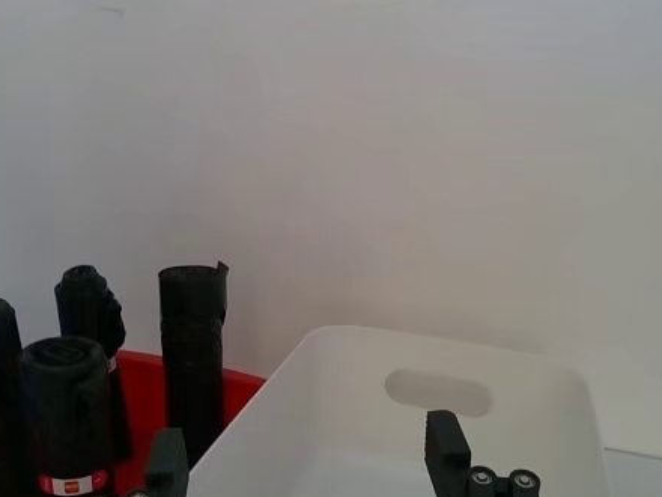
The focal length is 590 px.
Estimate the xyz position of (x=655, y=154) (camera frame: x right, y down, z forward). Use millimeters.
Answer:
(233, -68, 440)

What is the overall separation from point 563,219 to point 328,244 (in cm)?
19.0

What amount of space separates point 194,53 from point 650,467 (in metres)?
0.51

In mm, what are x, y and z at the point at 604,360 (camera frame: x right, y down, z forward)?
(222, 92, 496)

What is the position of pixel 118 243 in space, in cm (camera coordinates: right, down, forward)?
(-21.0, -0.5, 57.1)

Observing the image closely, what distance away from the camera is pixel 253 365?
0.58 meters

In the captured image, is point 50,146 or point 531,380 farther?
point 50,146

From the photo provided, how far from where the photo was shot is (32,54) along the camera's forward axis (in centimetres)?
53.3

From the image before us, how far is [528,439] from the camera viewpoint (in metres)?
0.43

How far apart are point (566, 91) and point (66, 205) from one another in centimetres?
45.8

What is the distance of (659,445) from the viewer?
1.664 feet

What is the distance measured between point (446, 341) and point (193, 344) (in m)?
0.18

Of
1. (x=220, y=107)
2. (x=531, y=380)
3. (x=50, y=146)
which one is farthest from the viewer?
(x=50, y=146)

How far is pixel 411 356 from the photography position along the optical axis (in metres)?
0.45

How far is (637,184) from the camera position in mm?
449

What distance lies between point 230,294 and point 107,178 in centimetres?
16.2

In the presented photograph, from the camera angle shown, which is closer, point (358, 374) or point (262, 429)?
point (262, 429)

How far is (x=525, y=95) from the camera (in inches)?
17.63

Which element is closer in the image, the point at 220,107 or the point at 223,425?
the point at 223,425

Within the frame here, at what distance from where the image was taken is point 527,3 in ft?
1.41

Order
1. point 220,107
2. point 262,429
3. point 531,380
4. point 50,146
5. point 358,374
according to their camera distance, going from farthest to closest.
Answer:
point 50,146, point 220,107, point 358,374, point 531,380, point 262,429

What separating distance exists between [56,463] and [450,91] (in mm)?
367

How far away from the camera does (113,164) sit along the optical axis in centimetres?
54.7
